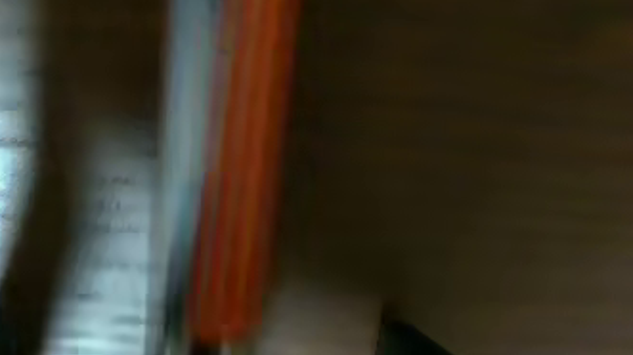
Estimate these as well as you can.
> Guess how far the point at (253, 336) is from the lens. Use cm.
Approximately 9.8 cm
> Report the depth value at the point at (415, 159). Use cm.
Approximately 8.8 cm
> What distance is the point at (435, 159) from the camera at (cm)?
Approximately 8.8 cm
